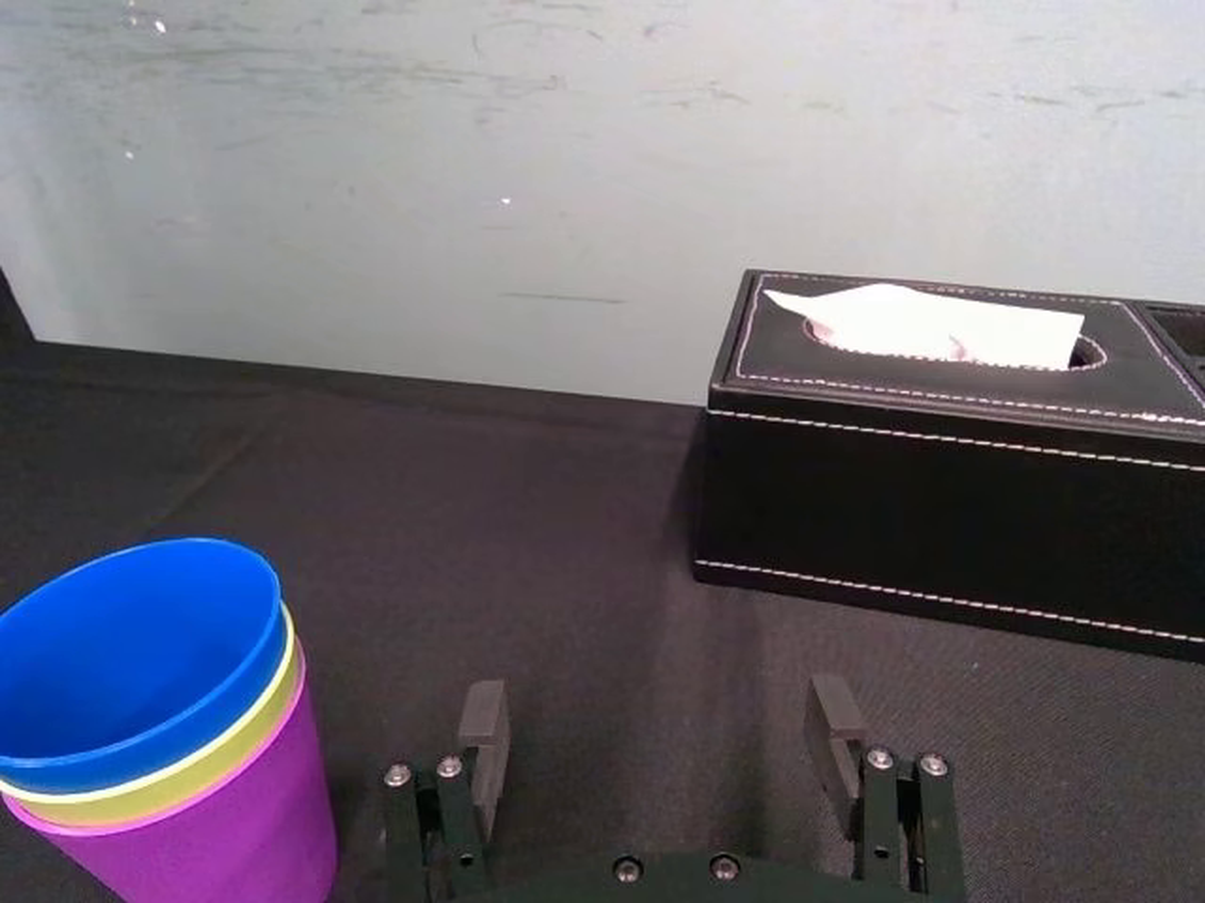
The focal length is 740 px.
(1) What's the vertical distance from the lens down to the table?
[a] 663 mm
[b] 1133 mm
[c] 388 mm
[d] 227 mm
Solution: [d]
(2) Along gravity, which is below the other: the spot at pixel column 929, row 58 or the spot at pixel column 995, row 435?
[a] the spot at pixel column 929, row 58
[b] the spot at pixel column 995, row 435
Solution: [b]
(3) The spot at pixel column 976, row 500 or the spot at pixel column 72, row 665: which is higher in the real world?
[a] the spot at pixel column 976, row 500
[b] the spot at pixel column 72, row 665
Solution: [b]
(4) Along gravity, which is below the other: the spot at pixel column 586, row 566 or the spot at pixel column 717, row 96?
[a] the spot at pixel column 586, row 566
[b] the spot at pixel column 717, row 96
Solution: [a]
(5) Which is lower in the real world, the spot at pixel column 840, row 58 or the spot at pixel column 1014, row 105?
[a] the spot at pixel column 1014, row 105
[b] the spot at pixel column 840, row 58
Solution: [a]
